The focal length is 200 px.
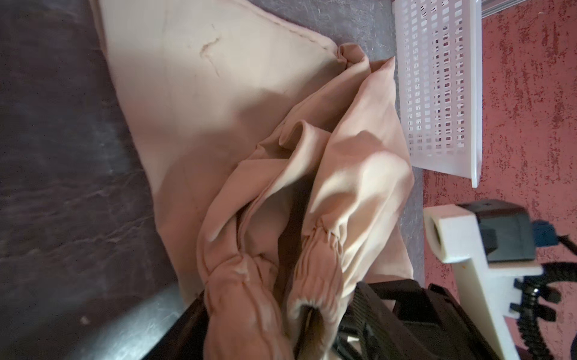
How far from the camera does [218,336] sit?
68 mm

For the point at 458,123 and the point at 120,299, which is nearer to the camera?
the point at 120,299

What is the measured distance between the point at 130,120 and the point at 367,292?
125mm

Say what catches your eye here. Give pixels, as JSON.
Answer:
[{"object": "waistband", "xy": [318, 258]}]

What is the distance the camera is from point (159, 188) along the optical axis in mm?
101

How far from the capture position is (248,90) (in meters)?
0.125

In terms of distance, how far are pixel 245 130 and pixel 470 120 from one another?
1.053ft

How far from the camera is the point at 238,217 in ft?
0.333

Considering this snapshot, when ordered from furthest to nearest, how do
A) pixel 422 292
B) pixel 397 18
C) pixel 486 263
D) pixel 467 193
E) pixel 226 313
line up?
pixel 467 193 > pixel 397 18 > pixel 422 292 > pixel 486 263 > pixel 226 313

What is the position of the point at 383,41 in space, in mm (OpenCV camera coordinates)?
(155, -205, 322)

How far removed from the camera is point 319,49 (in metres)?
0.178

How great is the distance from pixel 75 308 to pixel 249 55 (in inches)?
5.59

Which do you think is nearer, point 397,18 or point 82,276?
point 82,276

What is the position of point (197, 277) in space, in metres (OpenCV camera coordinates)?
(-0.049, 0.051, 0.112)

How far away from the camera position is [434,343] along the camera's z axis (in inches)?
4.74

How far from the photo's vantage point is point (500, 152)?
1.521ft

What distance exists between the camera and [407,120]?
35.6 cm

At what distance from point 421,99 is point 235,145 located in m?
0.343
